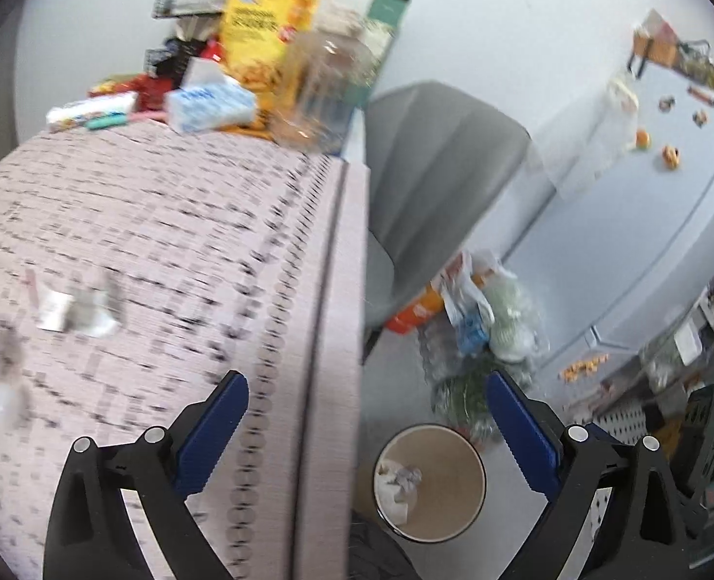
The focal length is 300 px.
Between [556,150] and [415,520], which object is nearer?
[415,520]

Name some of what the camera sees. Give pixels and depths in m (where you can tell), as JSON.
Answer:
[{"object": "tissue pack", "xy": [210, 104], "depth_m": 0.341}, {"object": "fridge", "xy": [658, 172]}, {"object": "round beige trash bin", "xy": [468, 474], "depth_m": 0.510}, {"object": "pink patterned table", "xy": [171, 221], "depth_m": 0.237}]

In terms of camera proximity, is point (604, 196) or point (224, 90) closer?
point (224, 90)

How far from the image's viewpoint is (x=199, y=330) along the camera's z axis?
18.4cm

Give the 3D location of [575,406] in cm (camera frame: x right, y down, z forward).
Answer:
(112.1, 60.3, 115.7)

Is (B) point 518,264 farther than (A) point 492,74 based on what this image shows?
Yes

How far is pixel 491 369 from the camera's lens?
0.850 m

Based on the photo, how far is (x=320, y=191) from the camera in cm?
34.2

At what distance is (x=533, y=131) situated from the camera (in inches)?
29.42

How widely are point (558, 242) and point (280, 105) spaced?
0.935 metres

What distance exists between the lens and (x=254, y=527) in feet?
0.383

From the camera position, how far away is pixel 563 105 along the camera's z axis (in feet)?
2.148

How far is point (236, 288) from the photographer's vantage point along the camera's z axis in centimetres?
21.7

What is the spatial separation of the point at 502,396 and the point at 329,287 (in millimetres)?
178

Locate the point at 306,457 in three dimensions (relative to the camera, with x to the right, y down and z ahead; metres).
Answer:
(-0.030, 0.099, 0.156)

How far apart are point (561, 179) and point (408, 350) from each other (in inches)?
34.72

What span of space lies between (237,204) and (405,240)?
517 millimetres

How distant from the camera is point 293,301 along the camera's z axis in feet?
0.744
